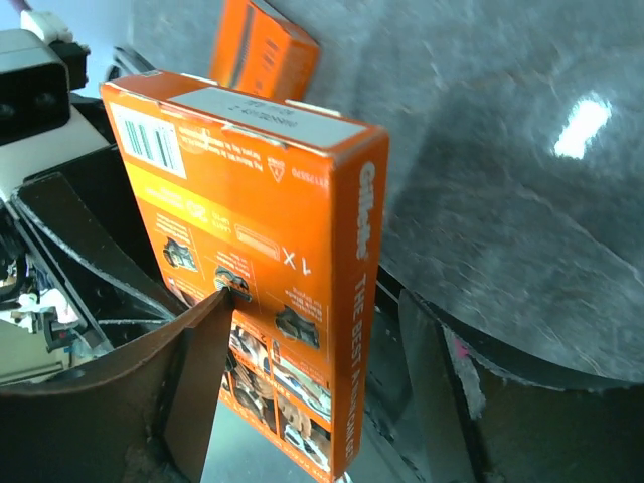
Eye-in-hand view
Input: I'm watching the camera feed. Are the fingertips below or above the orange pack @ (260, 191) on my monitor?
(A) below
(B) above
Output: (A) below
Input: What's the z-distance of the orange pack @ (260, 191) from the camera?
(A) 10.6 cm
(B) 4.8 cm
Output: (A) 10.6 cm
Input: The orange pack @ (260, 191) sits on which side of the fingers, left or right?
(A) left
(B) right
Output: (A) left
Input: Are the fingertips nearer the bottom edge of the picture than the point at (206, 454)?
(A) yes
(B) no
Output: (B) no
